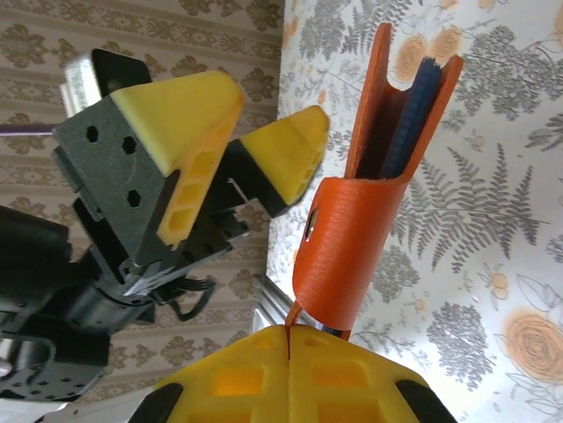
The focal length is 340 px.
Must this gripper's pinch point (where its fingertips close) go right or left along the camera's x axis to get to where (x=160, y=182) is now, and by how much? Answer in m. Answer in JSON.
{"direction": "left", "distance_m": 0.040}

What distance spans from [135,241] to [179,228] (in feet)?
0.058

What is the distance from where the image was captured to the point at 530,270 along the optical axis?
0.213 meters

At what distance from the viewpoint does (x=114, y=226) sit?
0.390 feet

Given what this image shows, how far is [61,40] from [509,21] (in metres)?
0.655

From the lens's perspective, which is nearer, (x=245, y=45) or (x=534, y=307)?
(x=534, y=307)

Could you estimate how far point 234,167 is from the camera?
0.779 feet

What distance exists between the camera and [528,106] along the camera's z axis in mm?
217

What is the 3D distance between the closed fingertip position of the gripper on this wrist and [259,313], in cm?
65.2

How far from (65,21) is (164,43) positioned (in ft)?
0.521

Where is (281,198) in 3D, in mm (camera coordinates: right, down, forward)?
(-2, -8, 227)

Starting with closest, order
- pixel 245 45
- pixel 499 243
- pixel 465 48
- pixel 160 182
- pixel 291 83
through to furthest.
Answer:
pixel 160 182
pixel 499 243
pixel 465 48
pixel 291 83
pixel 245 45

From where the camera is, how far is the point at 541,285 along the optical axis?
0.207m

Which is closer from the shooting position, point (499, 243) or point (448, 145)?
point (499, 243)

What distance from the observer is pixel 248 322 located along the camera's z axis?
773 mm

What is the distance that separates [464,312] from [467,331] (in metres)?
0.014

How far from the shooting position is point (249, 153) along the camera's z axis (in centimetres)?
23.1

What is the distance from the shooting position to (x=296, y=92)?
564 mm

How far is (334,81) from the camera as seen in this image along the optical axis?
448 millimetres

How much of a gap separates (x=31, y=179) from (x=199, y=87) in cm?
62.5

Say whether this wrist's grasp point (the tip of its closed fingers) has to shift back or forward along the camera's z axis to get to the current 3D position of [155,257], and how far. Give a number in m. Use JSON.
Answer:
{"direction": "forward", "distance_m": 0.034}

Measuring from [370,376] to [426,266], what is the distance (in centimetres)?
25.3

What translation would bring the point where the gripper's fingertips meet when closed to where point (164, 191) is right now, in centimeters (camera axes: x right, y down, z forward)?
(-3.9, -4.2, 1.6)

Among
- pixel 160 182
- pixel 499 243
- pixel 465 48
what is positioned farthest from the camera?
pixel 465 48

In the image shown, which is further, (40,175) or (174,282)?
(40,175)

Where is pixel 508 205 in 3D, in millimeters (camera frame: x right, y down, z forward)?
(150, -4, 227)

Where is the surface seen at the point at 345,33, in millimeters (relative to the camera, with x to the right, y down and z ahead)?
(76, -222, 425)
